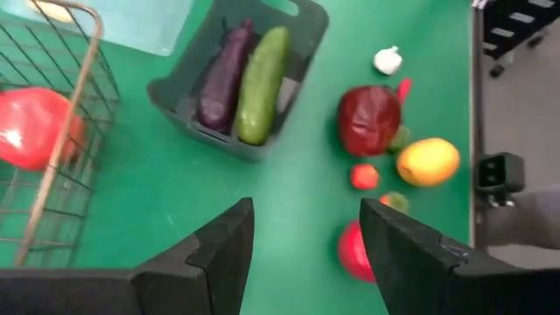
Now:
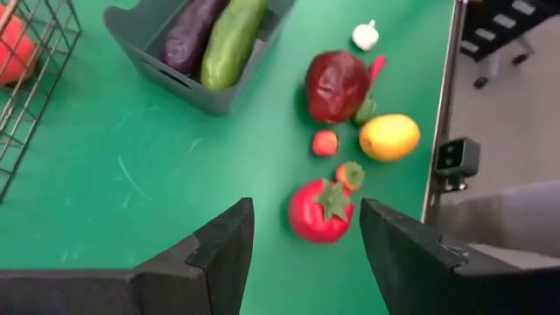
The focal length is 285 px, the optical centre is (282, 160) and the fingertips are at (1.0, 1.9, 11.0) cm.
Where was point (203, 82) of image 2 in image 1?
[239, 133]
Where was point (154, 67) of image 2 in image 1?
[193, 128]
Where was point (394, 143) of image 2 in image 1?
[434, 169]
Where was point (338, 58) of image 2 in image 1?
[368, 93]
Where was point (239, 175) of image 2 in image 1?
[283, 217]
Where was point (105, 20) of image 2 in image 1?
[149, 93]
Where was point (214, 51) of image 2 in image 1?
[247, 102]
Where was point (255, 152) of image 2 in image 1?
[296, 193]
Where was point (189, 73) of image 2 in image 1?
[224, 128]
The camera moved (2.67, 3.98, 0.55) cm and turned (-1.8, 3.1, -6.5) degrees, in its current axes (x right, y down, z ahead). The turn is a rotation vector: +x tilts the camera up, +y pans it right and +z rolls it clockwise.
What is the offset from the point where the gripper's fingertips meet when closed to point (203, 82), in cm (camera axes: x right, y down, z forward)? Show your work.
Same point in image 1: (239, 133)
Lens distortion: small
Without the rotation = (239, 133) rotated by (1.8, -3.1, 6.5) degrees = (227, 118)
Disparity in y = 118 − 82 = 36 px
Pixels from centre = 118 − 160 = -42 px
Depth = (focal length × move down − pixels from centre × move ahead) ÷ disparity = (285 × 3.98 − (-42) × 0.55) ÷ 36 = (1134.3 − (-23.1)) ÷ 36 = 1157.4 ÷ 36 = 32.2 cm
Right of the camera = (x − centre x) × depth ÷ focal length = (203 − 282) × 32.2 ÷ 285 = -8.9 cm
Down from the camera = (y − centre y) × depth ÷ focal length = (82 − 160) × 32.2 ÷ 285 = -8.8 cm
Offset = (right, down, depth) − fingertips = (-8.9, -8.8, 32.2) − (1.0, 1.9, 11.0) = (-9.9, -10.7, 21.2) cm
Is that point where the fingertips would close? no
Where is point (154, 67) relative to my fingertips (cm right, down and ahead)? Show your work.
Same point in image 1: (193, 128)
Lens distortion: small
Without the rotation = (193, 128) rotated by (1.8, -3.1, 6.5) degrees = (180, 107)
Disparity in y = 107 − 67 = 40 px
Pixels from centre = 107 − 160 = -53 px
Depth = (focal length × move down − pixels from centre × move ahead) ÷ disparity = (285 × 3.98 − (-53) × 0.55) ÷ 40 = (1134.3 − (-29.15)) ÷ 40 = 1163.45 ÷ 40 = 29.1 cm
Right of the camera ≈ -13.2 cm
Down from the camera ≈ -9.5 cm
Offset = (right, down, depth) − fingertips = (-13.2, -9.5, 29.1) − (1.0, 1.9, 11.0) = (-14.2, -11.4, 18.1) cm
Is that point where the fingertips would close? no
